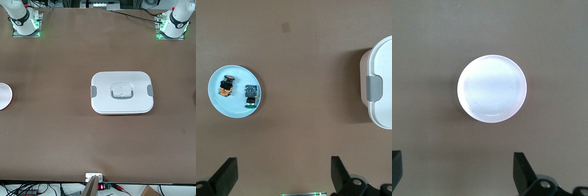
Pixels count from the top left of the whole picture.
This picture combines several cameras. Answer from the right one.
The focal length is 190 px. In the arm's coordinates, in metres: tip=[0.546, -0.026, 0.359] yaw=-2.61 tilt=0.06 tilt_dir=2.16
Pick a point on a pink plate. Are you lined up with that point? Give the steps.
Pink plate: at (491, 88)
Spot straight below the gripper: (466, 86)
Error right in the picture ~ 0.070 m
Error up in the picture ~ -0.007 m
Picture right, in the arm's axes = (cos(yaw), sin(yaw)) = (cos(-2.61), sin(-2.61)) = (-0.862, -0.507)
Picture up, in the arm's axes = (-sin(yaw), cos(yaw)) = (0.507, -0.862)
Move = error right * picture right + error up * picture up = 0.070 * (-0.862, -0.507) + (-0.007) * (0.507, -0.862) = (-0.064, -0.029) m
New position = tip + move = (0.546, -0.026) + (-0.064, -0.029) = (0.482, -0.055) m
Length of the move = sqrt((-0.064)**2 + (-0.029)**2) = 0.070 m
Lined up (within 0.02 m)? 0.070 >= 0.02, so no
